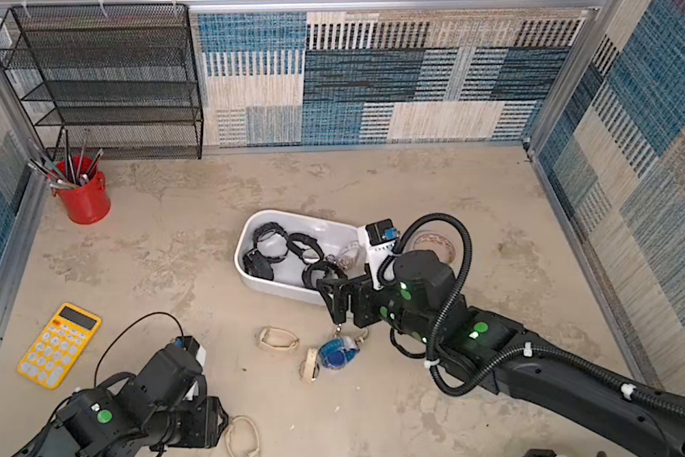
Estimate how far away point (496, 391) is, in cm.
58.2
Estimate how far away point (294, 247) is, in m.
1.034
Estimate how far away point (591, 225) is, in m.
1.072
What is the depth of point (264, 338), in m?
0.907
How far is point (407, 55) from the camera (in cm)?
108.7
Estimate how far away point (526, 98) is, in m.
1.174
